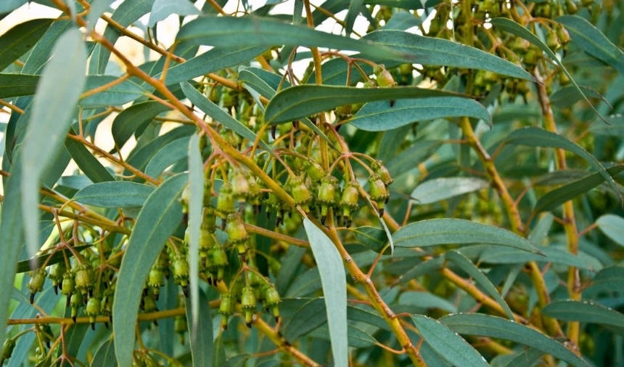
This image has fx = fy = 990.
**How wide must the gripper open to fit around the green flower bud at (378, 192), in centimeters?**
0.8

**In this image, is the seed pod at (327, 195) narrower than 2 cm?**
yep

**Estimate the camera's range to the seed pod at (327, 195). Give it in centimeters.**
43.0

